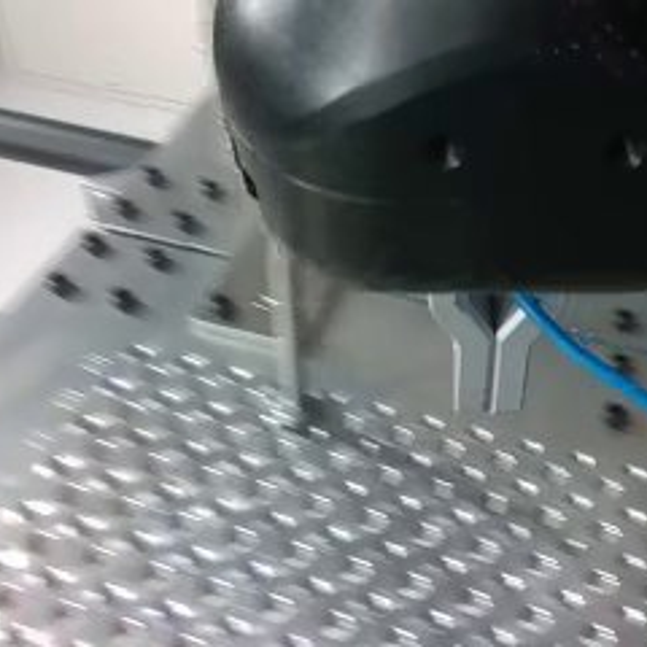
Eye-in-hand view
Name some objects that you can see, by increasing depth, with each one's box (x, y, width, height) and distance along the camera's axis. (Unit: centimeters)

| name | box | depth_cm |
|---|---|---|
| black bolt | [604, 402, 27, 29] | 32.5 |
| black bolt | [210, 294, 27, 27] | 34.8 |
| black bolt | [111, 288, 32, 27] | 34.9 |
| black bolt | [46, 272, 32, 27] | 35.2 |
| black bolt | [615, 310, 24, 24] | 37.3 |
| black bolt | [146, 248, 29, 24] | 37.4 |

